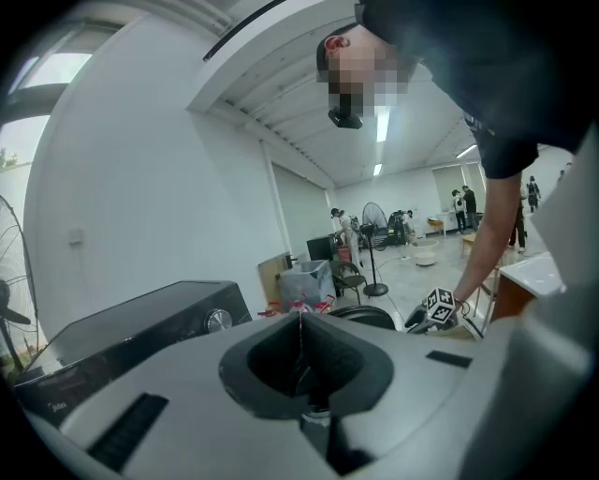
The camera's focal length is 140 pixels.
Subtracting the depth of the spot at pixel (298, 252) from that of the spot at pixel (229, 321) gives -2.3 meters.
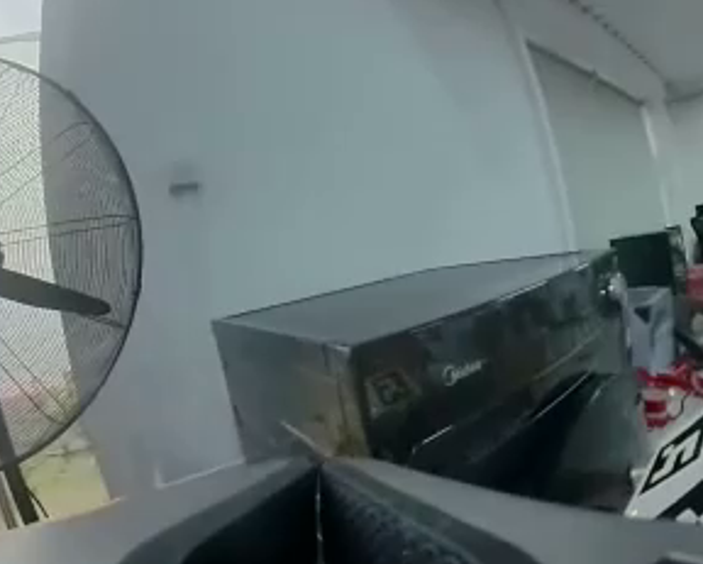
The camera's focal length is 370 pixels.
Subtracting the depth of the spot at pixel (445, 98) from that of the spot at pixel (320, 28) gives -0.4 meters.
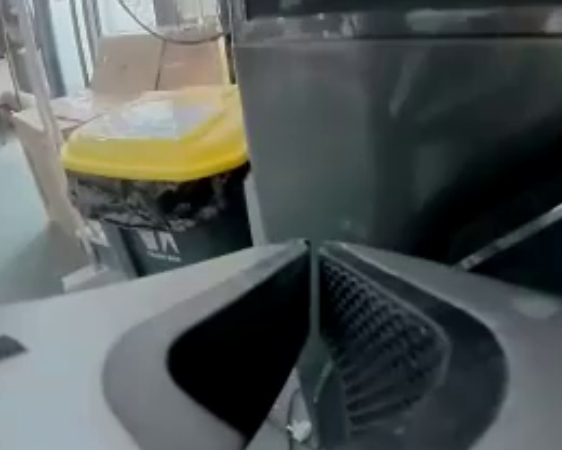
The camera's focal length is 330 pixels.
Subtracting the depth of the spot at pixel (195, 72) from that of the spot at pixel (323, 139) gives -0.9 meters.
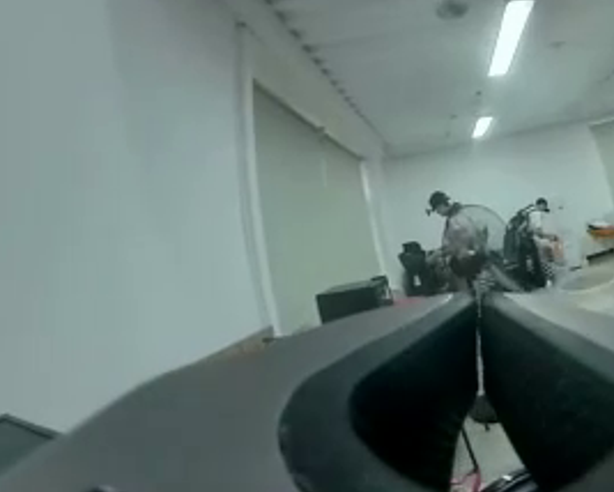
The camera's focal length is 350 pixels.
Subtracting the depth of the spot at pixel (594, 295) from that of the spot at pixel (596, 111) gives 0.7 meters.
